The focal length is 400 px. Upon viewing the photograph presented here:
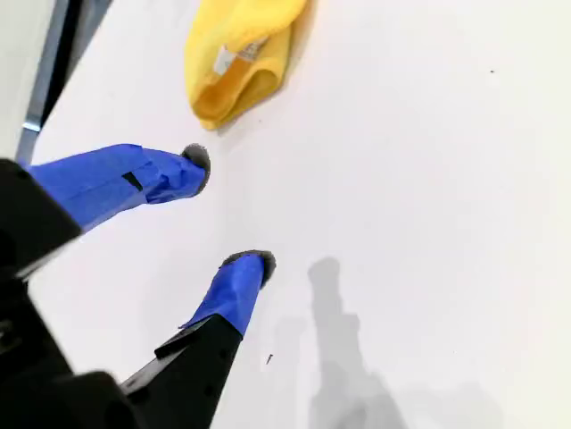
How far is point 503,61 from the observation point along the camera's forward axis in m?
0.14

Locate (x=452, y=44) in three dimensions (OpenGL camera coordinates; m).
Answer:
(0.063, 0.065, -0.156)

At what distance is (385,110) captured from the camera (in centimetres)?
16.8

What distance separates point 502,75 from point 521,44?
1.2 centimetres

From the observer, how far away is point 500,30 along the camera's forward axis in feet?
0.47

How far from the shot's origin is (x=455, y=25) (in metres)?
0.16

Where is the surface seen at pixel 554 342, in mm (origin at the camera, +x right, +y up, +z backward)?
(78, -38, -119)

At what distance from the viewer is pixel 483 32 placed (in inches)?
5.86

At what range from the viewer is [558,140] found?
0.421ft

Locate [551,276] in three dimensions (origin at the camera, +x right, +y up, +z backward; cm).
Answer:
(8.0, -1.9, -12.3)

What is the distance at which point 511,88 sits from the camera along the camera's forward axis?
5.50 inches

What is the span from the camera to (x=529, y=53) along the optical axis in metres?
0.14

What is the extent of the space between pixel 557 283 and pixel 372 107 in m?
0.10

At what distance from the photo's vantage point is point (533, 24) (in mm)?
138
